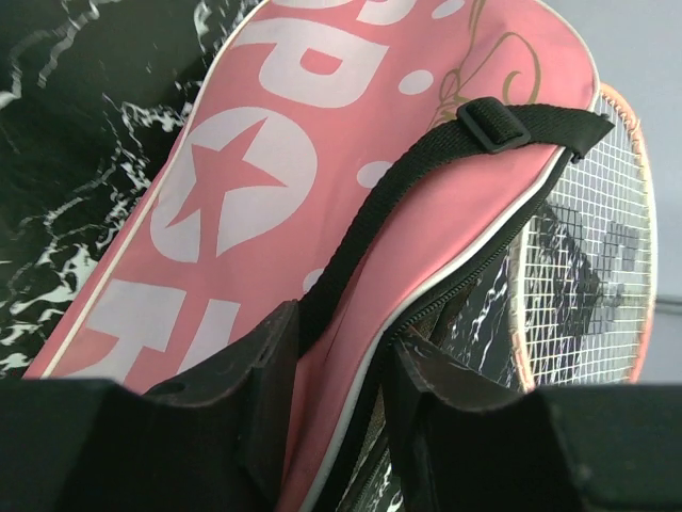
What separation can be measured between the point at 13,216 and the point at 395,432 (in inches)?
10.93

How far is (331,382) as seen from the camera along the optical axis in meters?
0.116

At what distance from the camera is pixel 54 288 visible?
274 millimetres

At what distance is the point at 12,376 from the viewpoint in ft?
0.862

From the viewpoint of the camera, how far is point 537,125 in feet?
0.425

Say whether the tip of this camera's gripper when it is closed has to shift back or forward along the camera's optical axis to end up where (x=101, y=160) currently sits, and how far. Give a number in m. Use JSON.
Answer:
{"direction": "forward", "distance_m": 0.138}

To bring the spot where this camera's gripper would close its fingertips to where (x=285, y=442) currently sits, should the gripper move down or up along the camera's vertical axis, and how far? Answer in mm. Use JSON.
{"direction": "down", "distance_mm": 34}

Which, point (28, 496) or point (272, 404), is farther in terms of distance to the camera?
point (272, 404)

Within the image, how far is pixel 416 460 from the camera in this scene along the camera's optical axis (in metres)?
0.080

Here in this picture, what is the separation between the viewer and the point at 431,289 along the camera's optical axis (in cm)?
11.2

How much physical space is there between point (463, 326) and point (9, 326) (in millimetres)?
493

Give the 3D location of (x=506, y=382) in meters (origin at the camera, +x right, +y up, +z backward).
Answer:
(0.262, -0.195, -0.659)

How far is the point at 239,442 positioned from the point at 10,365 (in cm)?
27.7

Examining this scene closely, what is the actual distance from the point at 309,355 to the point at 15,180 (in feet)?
0.802

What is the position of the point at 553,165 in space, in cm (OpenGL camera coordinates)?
(6.6, 2.9, -12.8)

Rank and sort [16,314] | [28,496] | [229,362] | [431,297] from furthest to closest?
[16,314]
[431,297]
[229,362]
[28,496]

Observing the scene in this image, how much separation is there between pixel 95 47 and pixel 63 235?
0.130 meters

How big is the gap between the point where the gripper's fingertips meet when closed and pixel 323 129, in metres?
0.077

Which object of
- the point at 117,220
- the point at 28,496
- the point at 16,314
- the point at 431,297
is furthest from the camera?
the point at 117,220

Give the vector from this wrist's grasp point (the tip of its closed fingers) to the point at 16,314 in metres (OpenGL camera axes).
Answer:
(-0.206, -0.015, -0.113)

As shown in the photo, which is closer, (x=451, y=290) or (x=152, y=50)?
(x=451, y=290)

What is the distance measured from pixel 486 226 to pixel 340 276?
4.6 centimetres

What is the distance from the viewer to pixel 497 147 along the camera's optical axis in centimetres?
12.6

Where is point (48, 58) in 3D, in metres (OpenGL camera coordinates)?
(-0.189, 0.130, -0.264)

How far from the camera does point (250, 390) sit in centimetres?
7.8

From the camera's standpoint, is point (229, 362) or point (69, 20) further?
point (69, 20)

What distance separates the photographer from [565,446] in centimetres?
3.4
